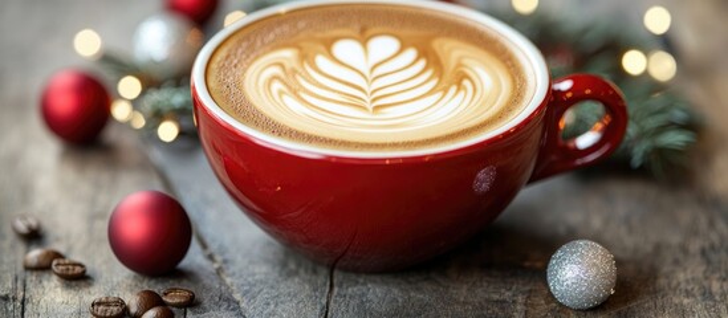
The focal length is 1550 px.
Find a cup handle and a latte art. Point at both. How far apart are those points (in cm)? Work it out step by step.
Cup handle: at (589, 139), depth ≈ 49.4 cm
Latte art: at (378, 86), depth ≈ 47.8 cm
Gap in the image plane ≈ 6.9 cm
Depth gap = 49.4 - 47.8 = 1.6 cm
Distance = √(gap in the image plane² + depth gap²) = √(6.9² + 1.6²) = 7.1 cm
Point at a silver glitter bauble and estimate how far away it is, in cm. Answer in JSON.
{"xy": [166, 45], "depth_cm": 57.1}
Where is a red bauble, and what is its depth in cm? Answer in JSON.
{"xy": [150, 232], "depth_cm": 47.2}
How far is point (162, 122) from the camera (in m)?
0.554
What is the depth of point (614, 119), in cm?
48.9
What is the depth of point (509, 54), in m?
0.490
